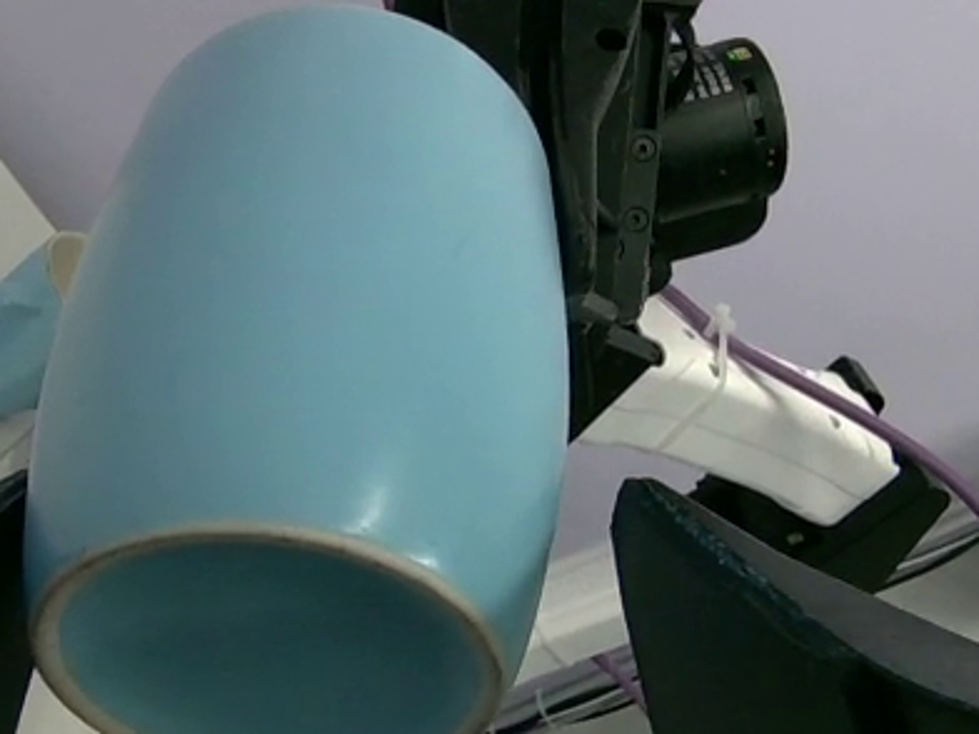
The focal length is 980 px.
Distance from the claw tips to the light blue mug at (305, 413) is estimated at 4.8 centimetres.
